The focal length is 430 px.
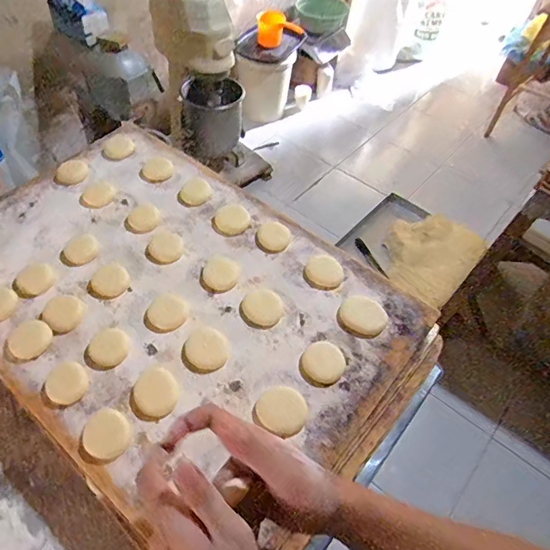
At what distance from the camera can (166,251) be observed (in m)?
0.594

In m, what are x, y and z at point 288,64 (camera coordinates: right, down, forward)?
(0.068, -1.198, 2.521)

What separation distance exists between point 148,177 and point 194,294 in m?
0.241

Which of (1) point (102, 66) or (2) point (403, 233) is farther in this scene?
(2) point (403, 233)

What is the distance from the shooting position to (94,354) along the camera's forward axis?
0.493 m

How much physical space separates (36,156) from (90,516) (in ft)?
4.926

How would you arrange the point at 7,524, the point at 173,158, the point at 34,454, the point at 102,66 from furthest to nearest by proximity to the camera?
the point at 102,66
the point at 173,158
the point at 34,454
the point at 7,524

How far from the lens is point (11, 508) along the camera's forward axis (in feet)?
1.439

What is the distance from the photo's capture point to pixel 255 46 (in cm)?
239.1

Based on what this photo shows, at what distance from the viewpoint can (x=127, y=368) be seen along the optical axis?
19.12 inches

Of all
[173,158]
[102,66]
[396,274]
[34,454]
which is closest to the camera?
[34,454]

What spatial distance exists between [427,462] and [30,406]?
84.9 cm

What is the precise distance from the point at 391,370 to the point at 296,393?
126 millimetres

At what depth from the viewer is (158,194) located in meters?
0.660

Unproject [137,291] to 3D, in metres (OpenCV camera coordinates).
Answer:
(-0.180, 0.022, 0.550)

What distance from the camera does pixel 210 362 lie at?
1.637 ft

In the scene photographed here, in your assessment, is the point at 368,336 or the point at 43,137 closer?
the point at 368,336

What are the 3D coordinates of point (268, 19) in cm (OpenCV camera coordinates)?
(-3.9, -129.9, 225.6)

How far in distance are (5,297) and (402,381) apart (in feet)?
1.686

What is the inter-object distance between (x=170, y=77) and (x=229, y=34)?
35.5cm

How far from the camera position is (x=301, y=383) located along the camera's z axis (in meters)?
0.496

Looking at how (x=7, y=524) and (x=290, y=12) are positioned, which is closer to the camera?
(x=7, y=524)

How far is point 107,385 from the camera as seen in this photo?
471 mm
